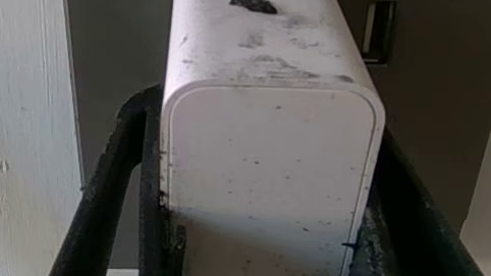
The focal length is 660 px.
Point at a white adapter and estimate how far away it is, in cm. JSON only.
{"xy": [271, 111], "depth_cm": 9.0}
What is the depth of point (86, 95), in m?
0.15
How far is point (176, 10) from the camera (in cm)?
11.5
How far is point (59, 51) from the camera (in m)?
0.15
